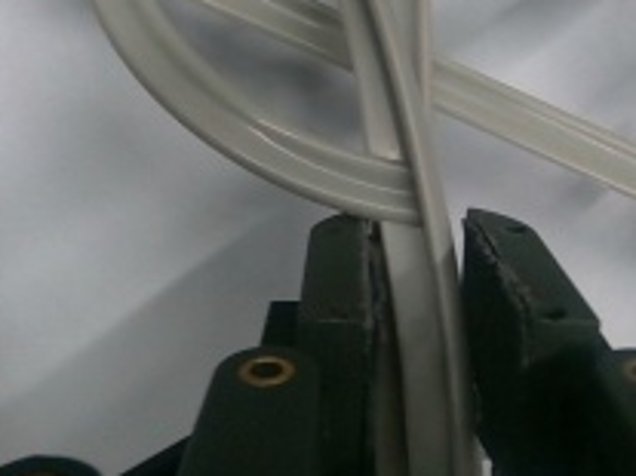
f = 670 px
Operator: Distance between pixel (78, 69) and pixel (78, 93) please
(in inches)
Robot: Approximately 0.2 inches.
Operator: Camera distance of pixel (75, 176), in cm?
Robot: Roughly 13.0 centimeters.
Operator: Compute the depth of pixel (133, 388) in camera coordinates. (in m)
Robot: Somewhere near 0.120 meters.
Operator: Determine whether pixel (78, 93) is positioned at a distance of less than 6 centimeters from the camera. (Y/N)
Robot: N
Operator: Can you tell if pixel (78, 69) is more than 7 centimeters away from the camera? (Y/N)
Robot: Y
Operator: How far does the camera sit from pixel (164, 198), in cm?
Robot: It's about 13.1 centimeters away.
